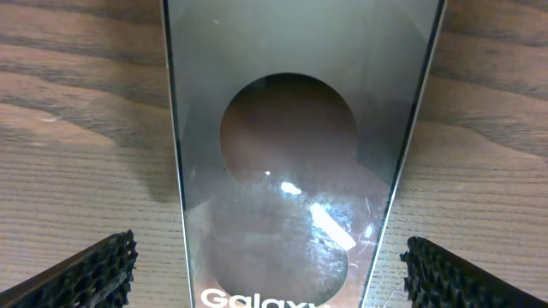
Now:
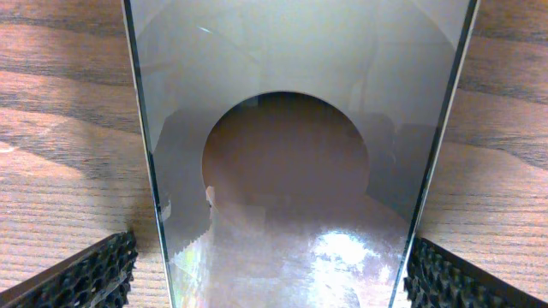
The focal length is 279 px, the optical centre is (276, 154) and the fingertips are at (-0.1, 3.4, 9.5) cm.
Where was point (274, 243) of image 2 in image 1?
[276, 203]
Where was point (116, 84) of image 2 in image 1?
[149, 64]
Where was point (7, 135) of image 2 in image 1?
[51, 107]
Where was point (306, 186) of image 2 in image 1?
[305, 154]
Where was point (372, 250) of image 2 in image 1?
[358, 209]
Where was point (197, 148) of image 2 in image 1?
[215, 122]
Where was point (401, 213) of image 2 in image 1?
[383, 179]
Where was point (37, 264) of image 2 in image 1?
[69, 222]
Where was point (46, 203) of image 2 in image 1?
[81, 167]
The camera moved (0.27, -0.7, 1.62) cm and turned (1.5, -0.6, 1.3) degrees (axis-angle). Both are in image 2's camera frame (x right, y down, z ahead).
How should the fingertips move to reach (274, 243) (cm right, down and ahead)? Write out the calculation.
Same point in image 1: (276, 203)
Lens distortion: small
With the camera's turn undone = (276, 203) rotated by (-1.5, 0.6, -1.3) degrees = (280, 211)
Shift in y = 211 - 243 = -32 px
Pixels from centre = 211 - 154 = 57 px
Depth = (focal length * move down - pixels from centre * move ahead) / shift = (279 * (-0.7) - 57 * 1.62) / (-32) = (-195.3 - 92.34) / (-32) = -287.64 / (-32) = 9.0 cm
Right of the camera = (x - centre x) * depth / focal length = (274 - 276) * 9.0 / 279 = -0.1 cm
Down from the camera = (y - centre y) * depth / focal length = (243 - 154) * 9.0 / 279 = 2.9 cm
From the fingertips = (right, down, depth) - fingertips = (-0.1, 2.9, 9.0) - (-0.1, 3.4, 9.5) = (0.0, -0.5, -0.5) cm
Between the fingers? yes
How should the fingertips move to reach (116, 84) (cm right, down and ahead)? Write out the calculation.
Same point in image 1: (149, 64)
Lens distortion: small
With the camera's turn undone = (149, 64) rotated by (-1.5, 0.6, -1.3) degrees = (152, 75)
Shift in x = 152 - 116 = 36 px
Pixels from centre = 152 - 276 = -124 px
Depth = (focal length * move right - pixels from centre * move ahead) / shift = (279 * 0.27 - (-124) * 1.62) / 36 = (75.33 - (-200.88)) / 36 = 276.21 / 36 = 7.7 cm
Right of the camera = (x - centre x) * depth / focal length = (116 - 276) * 7.7 / 279 = -4.4 cm
Down from the camera = (y - centre y) * depth / focal length = (84 - 154) * 7.7 / 279 = -1.9 cm
From the fingertips = (right, down, depth) - fingertips = (-4.4, -1.9, 7.7) - (-0.1, 3.4, 9.5) = (-4.3, -5.3, -1.8) cm
Between the fingers? no
